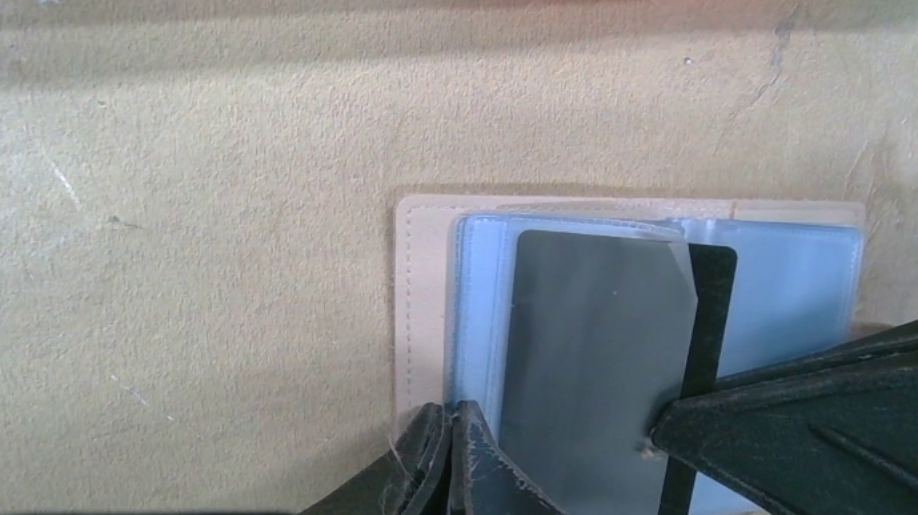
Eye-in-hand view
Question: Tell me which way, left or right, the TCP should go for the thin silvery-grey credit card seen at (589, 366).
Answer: right

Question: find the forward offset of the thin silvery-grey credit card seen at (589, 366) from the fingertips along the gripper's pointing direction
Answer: Estimated 1.7 cm.

